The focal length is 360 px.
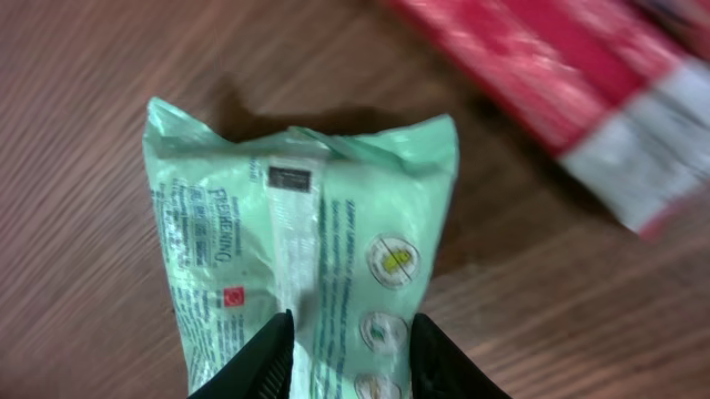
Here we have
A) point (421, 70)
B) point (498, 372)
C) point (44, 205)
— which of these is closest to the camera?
point (421, 70)

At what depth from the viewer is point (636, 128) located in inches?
2.86

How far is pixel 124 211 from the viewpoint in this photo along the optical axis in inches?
5.06

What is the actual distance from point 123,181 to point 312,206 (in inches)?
3.19

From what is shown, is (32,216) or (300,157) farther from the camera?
(32,216)

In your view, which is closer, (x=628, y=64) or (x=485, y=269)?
(x=628, y=64)

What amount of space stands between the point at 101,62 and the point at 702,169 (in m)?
0.160

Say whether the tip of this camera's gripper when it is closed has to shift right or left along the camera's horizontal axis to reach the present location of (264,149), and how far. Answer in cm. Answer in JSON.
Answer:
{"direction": "left", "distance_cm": 2.3}

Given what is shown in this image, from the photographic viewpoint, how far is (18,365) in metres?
0.169

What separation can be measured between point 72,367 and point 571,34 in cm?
22.1

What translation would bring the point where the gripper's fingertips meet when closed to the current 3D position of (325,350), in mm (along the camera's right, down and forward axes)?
(-6, 4, -4)

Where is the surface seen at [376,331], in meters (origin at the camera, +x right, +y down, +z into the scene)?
(0.006, 0.033, 0.088)

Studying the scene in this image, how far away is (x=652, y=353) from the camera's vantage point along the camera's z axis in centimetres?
10.1

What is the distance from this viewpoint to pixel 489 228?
10.1 cm

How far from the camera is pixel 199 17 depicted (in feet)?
0.336

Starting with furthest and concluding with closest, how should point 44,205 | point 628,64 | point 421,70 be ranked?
point 44,205, point 421,70, point 628,64

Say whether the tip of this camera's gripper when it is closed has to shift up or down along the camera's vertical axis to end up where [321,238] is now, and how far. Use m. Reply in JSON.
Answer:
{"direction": "up", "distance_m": 0.025}

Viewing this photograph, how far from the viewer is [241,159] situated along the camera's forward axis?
0.092 metres

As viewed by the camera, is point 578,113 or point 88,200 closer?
point 578,113

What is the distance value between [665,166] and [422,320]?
0.061 m

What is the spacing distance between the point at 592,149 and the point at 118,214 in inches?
5.81

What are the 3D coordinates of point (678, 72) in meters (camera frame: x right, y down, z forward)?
(0.064, -0.025, 0.070)

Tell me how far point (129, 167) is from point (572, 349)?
15.4 cm

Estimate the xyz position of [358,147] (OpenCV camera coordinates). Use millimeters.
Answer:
(2, -13, 92)

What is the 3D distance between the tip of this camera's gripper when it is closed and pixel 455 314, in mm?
36

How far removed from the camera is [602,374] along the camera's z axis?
0.106 m

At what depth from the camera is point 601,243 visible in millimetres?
95
